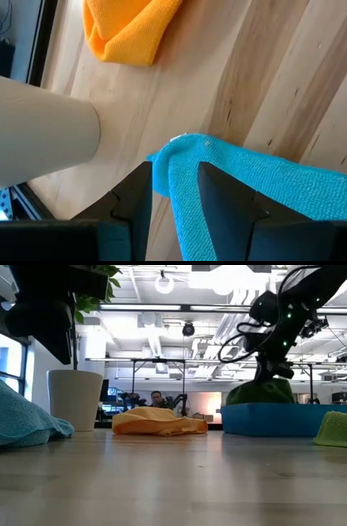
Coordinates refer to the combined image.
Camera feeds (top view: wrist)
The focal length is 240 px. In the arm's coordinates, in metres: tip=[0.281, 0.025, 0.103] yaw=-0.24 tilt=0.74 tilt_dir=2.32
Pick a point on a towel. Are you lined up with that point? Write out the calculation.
Towel: at (301, 189)
Where the gripper would land, going straight down: (244, 158)
Gap right in the image ≈ 0.040 m
Gap up in the image ≈ -0.017 m
Image right, in the arm's axes = (cos(yaw), sin(yaw)) = (cos(-0.24), sin(-0.24)) = (0.971, -0.238)
Image up, in the arm's axes = (-sin(yaw), cos(yaw)) = (0.238, 0.971)
Move = gap right × image right + gap up × image up = 0.040 × (0.971, -0.238) + (-0.017) × (0.238, 0.971) = (0.035, -0.026) m
Target = tip + move = (0.281, 0.025) + (0.035, -0.026) = (0.316, -0.001) m
Length of the move = √(0.035² + (-0.026)²) = 0.044 m
Lined up (within 0.02 m)? 0.044 ≥ 0.02, so no
